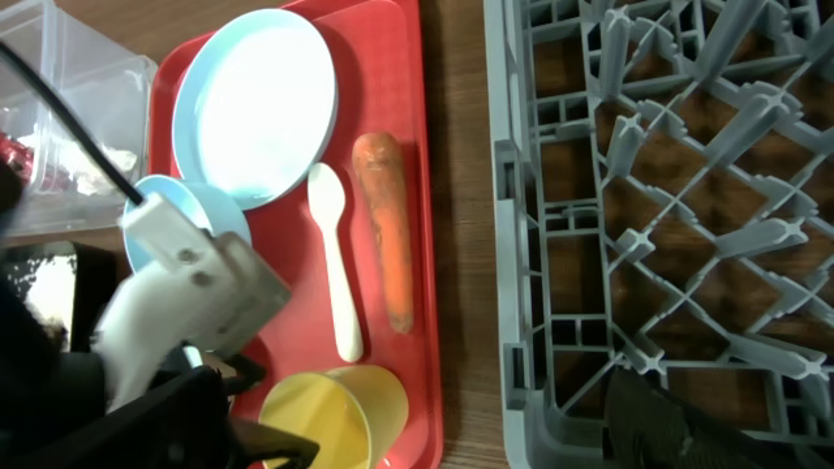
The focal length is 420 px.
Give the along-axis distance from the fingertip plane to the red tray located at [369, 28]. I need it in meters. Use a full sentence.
In the pointing direction, the distance still to close between the jaws and the red tray located at [369, 28] is 0.323 m.
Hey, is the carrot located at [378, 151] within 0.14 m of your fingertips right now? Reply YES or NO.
NO
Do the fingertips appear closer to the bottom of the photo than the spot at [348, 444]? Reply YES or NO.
NO.
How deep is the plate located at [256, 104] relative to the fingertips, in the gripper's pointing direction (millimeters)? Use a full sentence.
Along the gripper's pointing direction, the plate located at [256, 104] lies ahead of the fingertips by 333 mm.
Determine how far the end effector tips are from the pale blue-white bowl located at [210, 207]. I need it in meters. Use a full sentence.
Measured from the fingertips, the pale blue-white bowl located at [210, 207] is 0.279 m away.
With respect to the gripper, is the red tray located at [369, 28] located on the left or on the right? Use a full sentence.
Relative to the end effector, the red tray located at [369, 28] falls on the left.
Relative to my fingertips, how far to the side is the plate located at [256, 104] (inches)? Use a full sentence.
Compared with the fingertips, the plate located at [256, 104] sits off to the side by 5.8 in to the left.
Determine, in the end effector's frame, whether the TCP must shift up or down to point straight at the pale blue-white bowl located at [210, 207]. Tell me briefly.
Move down.
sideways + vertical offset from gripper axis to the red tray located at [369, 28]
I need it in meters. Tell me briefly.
You'd move 0.039 m to the left and 0.082 m up.
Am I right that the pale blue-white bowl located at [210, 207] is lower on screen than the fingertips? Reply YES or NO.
NO.
